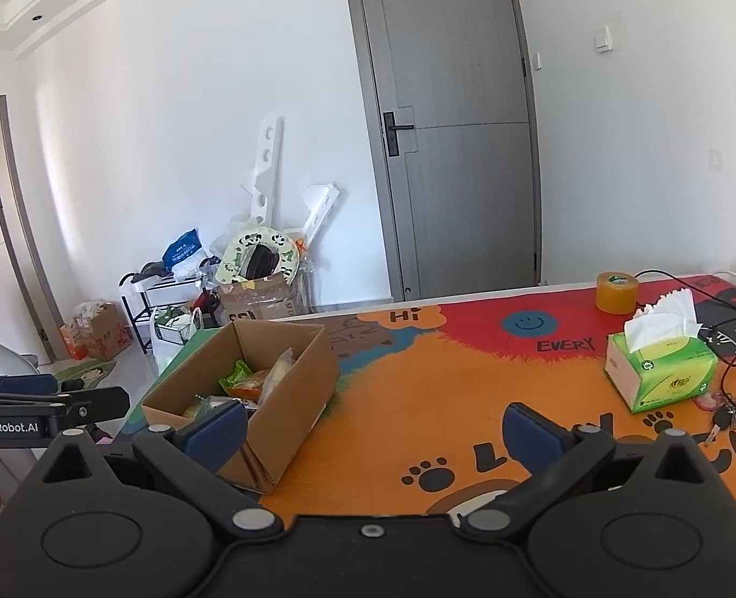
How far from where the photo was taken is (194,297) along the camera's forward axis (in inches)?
85.09

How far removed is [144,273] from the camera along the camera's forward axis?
6.958 ft

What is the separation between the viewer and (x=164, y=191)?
6.792ft

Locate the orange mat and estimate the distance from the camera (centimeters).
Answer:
[442,384], 52.0 centimeters

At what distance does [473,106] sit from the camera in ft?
5.996

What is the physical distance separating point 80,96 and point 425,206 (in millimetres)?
2284

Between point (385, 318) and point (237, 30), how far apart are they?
1899mm

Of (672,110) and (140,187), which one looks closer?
(672,110)

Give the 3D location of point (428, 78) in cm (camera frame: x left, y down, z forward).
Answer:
(-30.1, -111.2, 178.2)

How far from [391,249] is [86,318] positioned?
201.7cm

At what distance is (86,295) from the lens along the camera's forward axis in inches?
93.81

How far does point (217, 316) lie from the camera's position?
218.4 centimetres

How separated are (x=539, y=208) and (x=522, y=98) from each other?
0.608m

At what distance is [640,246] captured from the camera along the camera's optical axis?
1.057 m

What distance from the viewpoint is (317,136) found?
6.328 ft

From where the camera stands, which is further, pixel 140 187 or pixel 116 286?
pixel 116 286

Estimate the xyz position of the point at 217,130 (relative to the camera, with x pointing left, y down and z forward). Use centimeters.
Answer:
(81.1, -91.1, 192.3)

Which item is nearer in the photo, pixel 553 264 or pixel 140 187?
pixel 553 264
